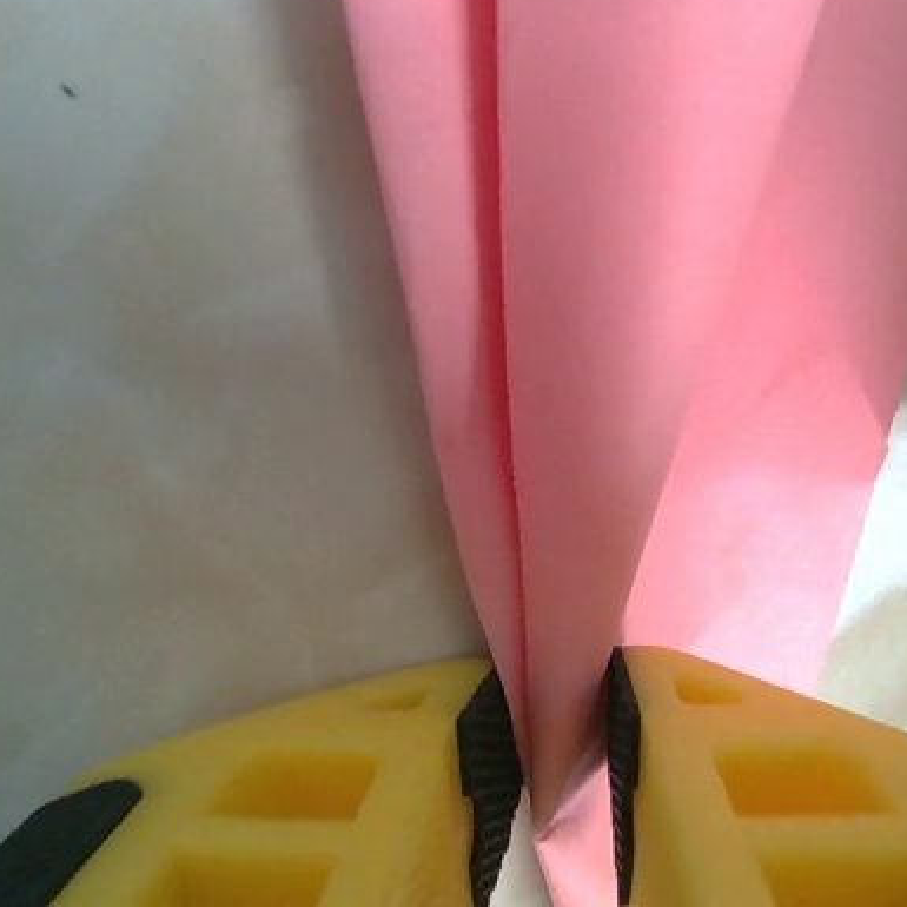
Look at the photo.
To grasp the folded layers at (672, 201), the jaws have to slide right.
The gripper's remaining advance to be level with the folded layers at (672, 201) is 0.7 cm.
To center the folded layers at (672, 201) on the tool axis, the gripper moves 1.1 cm to the right and 4.9 cm up.
